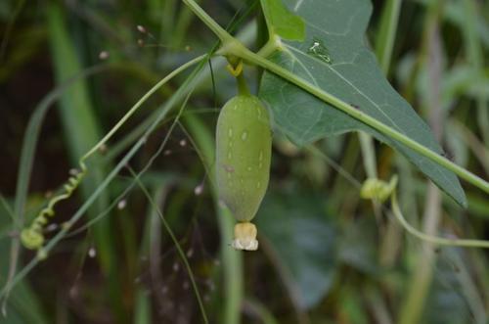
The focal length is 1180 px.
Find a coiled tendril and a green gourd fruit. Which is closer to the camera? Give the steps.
Coiled tendril: pixel (75, 179), depth ~ 39.5 cm
Green gourd fruit: pixel (244, 162), depth ~ 32.6 cm
Comparison: 32.6 < 39.5
Closer: green gourd fruit
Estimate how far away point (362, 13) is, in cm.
38.7
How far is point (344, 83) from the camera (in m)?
0.350
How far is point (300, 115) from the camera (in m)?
0.333
